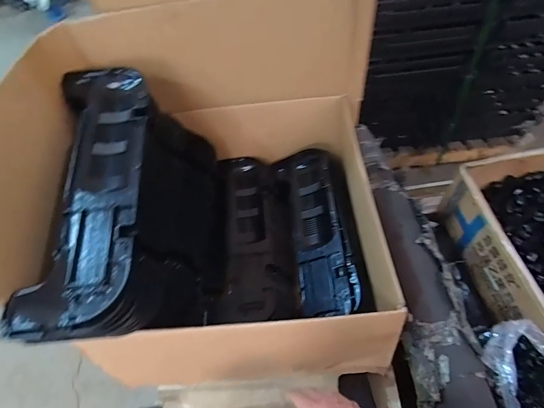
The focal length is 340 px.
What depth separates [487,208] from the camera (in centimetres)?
72.6

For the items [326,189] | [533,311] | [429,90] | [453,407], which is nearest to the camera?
[453,407]

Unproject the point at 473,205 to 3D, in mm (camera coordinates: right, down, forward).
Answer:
(457, 4, 766)

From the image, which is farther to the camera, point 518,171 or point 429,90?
point 429,90

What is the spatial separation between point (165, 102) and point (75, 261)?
0.412 m

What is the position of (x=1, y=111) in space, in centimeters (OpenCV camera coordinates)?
(-39.7, -13.5, 51.5)

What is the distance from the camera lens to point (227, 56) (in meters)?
0.739

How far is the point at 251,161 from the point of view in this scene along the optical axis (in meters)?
0.978

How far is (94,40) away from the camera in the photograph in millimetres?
673

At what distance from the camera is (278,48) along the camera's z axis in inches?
28.59

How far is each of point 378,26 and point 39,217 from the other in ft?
5.228

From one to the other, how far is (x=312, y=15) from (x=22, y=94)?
532 millimetres

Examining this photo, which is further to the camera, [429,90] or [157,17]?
[429,90]

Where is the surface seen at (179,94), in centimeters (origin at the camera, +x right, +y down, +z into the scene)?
(-20.5, -24.3, 76.8)

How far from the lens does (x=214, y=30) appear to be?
712 mm

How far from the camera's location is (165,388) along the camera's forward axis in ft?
2.507

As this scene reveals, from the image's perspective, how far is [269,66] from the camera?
745mm

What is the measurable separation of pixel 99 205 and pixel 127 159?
101 mm

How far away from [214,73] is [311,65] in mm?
212

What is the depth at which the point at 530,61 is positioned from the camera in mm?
1821

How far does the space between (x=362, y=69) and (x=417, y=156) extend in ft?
4.297

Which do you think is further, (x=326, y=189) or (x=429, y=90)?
(x=429, y=90)

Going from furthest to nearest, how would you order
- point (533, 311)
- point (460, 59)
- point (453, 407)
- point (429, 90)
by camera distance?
point (429, 90)
point (460, 59)
point (533, 311)
point (453, 407)
